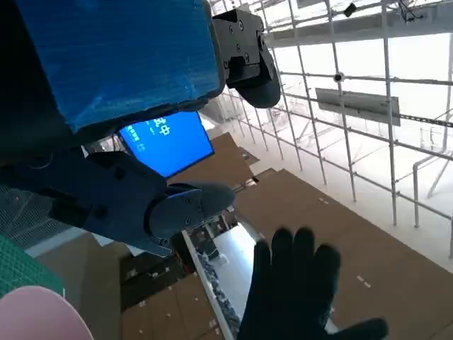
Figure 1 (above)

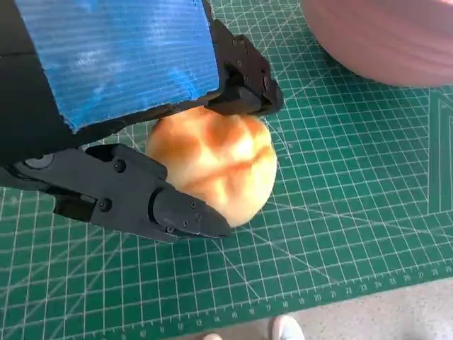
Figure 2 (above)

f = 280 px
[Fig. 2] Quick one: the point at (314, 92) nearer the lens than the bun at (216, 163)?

No.

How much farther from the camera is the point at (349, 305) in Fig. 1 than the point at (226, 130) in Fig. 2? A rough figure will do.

6 ft.

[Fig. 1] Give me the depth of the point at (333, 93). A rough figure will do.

11 ft.

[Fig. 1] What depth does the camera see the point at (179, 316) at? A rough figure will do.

8 ft.

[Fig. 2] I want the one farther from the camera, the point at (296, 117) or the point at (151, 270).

The point at (296, 117).

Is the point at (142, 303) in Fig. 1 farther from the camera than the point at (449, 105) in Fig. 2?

Yes.

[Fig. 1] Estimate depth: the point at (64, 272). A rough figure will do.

7 ft.

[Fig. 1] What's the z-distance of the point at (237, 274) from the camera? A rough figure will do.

10 ft.

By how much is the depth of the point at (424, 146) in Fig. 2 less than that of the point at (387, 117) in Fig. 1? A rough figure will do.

9 ft.

